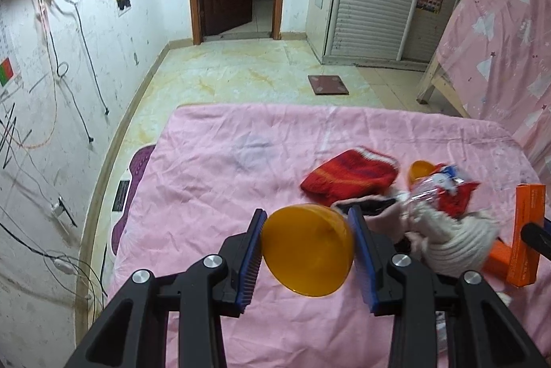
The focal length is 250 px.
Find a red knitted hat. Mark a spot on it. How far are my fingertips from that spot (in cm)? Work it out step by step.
Where the fingertips would meet: at (305, 218), depth ≈ 13.1 cm
Red knitted hat: at (349, 175), depth ≈ 21.7 cm
Ahead = object depth - fingertip depth = 21.7 - 13.1 = 8.6 cm
Right of the fingertips ≈ 3.9 cm
Down from the fingertips ≈ -1.6 cm
Distance = √(ahead² + right² + down²) = √(8.6² + 3.9² + (-1.6)²) = 9.6 cm
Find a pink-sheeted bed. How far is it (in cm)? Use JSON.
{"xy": [233, 162], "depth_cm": 24.0}
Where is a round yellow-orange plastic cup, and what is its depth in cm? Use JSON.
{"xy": [307, 250], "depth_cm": 9.3}
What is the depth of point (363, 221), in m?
0.10
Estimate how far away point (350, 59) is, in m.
2.03
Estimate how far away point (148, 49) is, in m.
1.57
